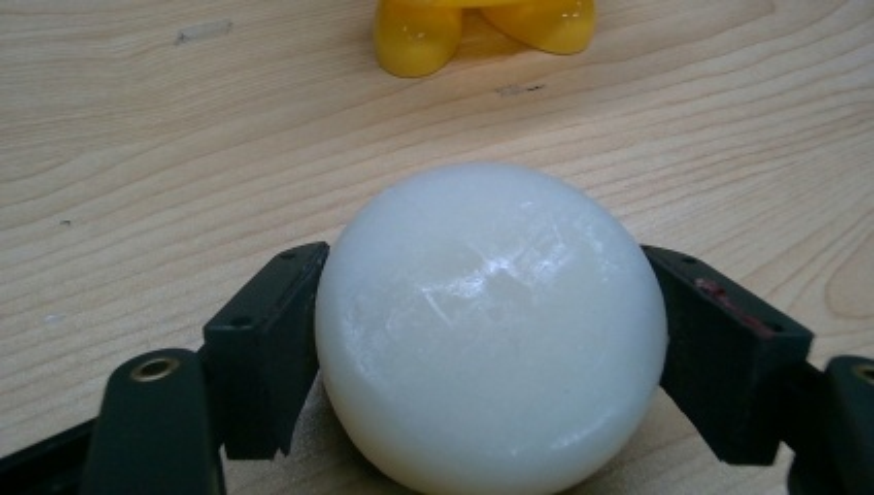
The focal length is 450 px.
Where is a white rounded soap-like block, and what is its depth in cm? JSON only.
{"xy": [493, 335], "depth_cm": 7.3}
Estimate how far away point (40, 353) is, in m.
0.107
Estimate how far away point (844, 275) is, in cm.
12.8
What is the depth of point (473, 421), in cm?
6.8
